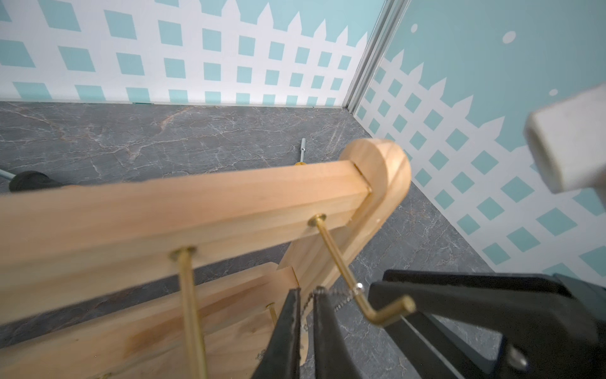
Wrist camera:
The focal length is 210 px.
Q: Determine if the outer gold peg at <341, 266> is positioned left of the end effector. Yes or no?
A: No
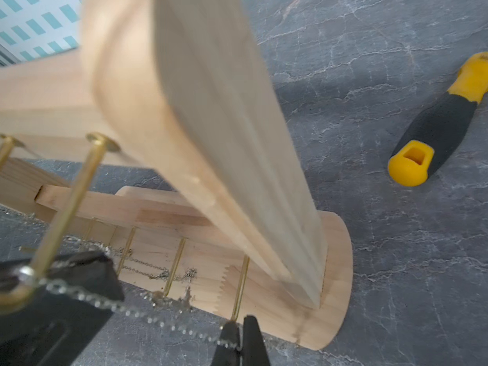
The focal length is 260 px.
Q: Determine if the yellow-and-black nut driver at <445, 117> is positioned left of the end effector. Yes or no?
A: No
